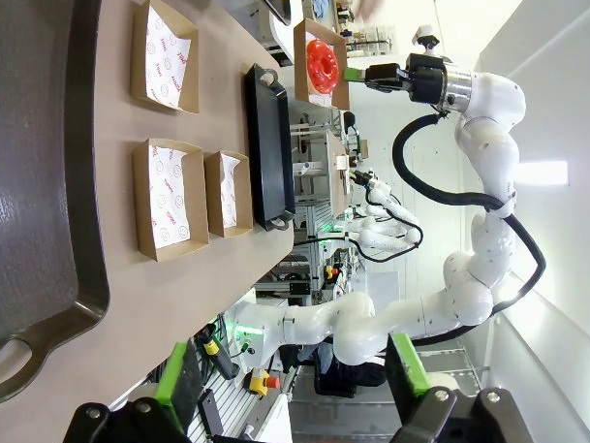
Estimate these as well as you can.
- Now determine: point [229, 281] or point [88, 287], which is farther from the camera? Reply in plain English.
- I think point [229, 281].
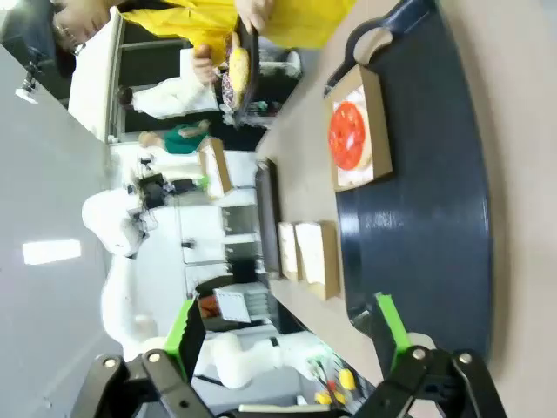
- Now determine: point [176, 307] or point [433, 253], which is farther from the camera? Reply in plain English.
- I think point [176, 307].
